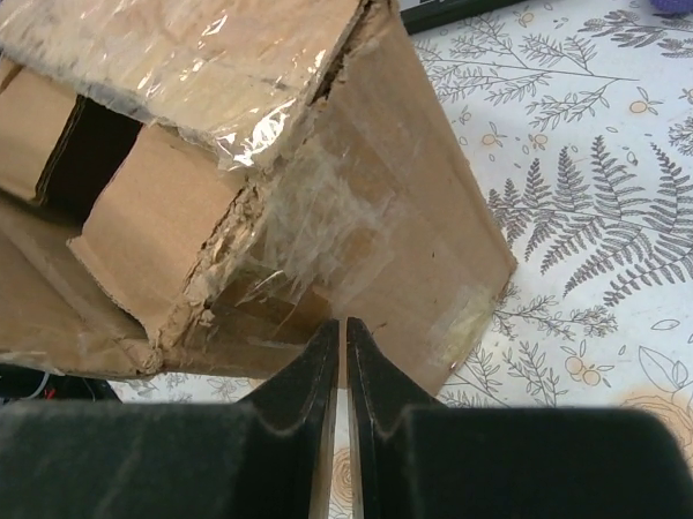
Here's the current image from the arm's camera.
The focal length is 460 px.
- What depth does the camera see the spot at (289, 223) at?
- ~11.4cm.
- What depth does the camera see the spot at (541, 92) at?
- ~30.4cm.
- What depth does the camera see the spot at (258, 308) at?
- ~12.2cm.
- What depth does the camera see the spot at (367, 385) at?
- ~8.9cm.
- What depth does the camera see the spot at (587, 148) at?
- ~27.9cm.
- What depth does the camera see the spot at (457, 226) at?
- ~18.7cm.
